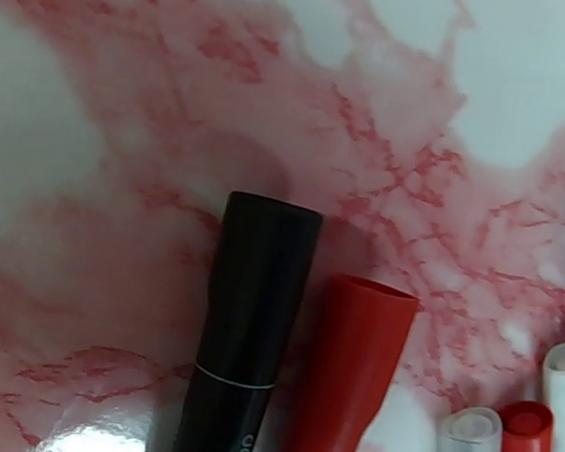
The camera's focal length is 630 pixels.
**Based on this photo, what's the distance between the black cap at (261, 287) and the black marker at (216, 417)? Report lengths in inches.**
That's roughly 1.0 inches.

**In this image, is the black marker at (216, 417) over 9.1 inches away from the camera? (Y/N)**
N

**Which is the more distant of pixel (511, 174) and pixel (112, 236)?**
That would be pixel (511, 174).

